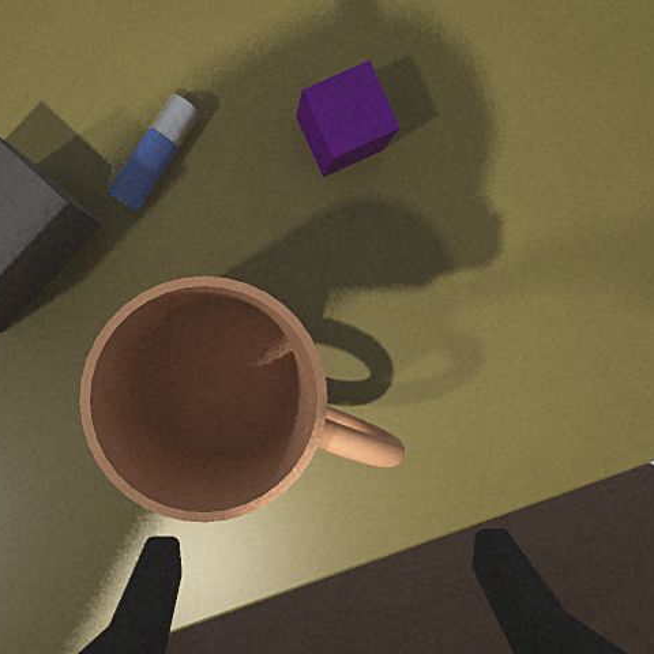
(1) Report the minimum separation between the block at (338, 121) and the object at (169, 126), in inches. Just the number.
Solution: 1.6
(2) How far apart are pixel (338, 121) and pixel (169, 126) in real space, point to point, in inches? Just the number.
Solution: 2.7
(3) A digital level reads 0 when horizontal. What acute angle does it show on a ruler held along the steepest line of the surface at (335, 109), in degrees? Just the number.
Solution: 0
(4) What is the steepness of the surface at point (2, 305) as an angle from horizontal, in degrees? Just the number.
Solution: 90
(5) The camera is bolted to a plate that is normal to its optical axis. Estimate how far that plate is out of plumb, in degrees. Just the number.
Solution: 82
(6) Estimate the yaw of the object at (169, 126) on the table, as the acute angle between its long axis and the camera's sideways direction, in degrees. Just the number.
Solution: 57
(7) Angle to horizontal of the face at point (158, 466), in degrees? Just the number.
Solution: 90
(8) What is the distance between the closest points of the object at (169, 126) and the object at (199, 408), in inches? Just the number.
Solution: 1.6
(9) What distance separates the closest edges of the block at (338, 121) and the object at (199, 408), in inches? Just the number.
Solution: 2.4
